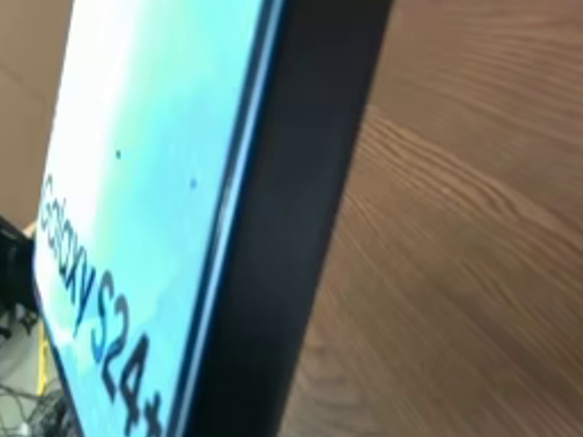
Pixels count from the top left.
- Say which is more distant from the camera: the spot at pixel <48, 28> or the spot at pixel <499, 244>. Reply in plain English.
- The farther one is the spot at pixel <48, 28>.
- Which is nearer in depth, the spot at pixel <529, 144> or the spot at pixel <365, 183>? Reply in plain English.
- The spot at pixel <529, 144> is the nearer one.
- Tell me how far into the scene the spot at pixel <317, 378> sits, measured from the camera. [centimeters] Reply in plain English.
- 51.9 cm.
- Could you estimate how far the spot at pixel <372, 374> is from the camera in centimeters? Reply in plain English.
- 48.6 cm or so.
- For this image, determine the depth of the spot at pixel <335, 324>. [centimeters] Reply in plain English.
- That's 54.4 cm.
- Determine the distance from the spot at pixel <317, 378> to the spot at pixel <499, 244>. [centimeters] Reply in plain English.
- It comes to 14.8 cm.
